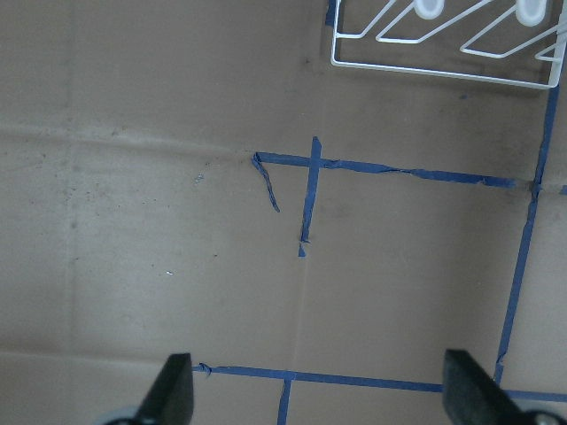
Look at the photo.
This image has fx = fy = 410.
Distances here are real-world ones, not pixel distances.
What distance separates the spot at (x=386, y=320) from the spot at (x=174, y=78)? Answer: It's about 13.5 inches.
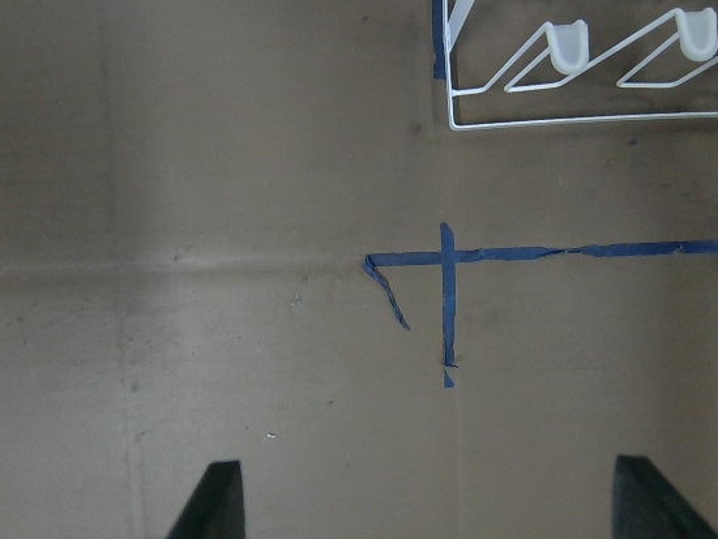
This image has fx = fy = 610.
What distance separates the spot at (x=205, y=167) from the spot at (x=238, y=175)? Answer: It's about 1.0 inches.
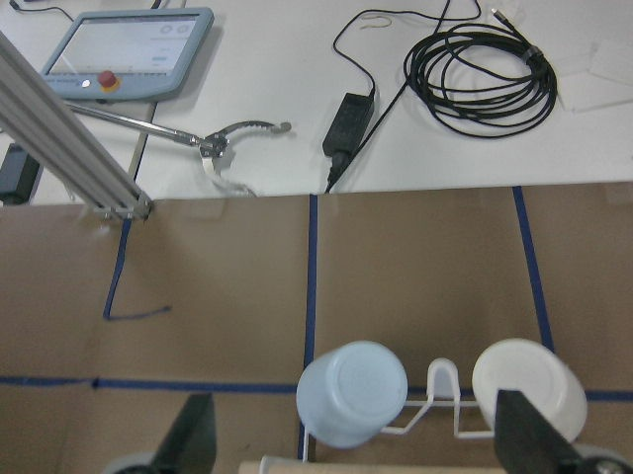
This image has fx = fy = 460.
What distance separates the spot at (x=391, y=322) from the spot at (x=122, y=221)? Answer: It's about 14.3 inches.
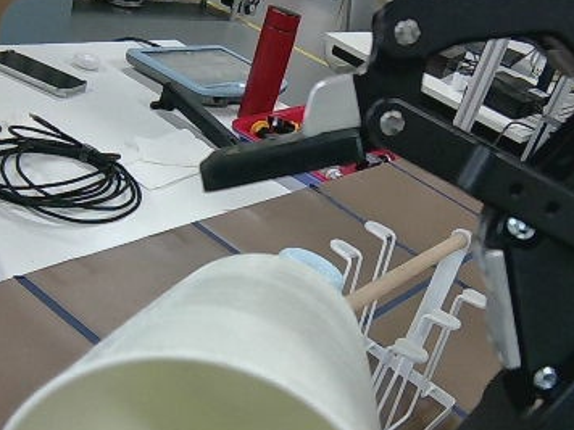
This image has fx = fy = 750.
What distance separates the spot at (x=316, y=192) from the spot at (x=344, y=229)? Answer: It's about 3.8 inches.
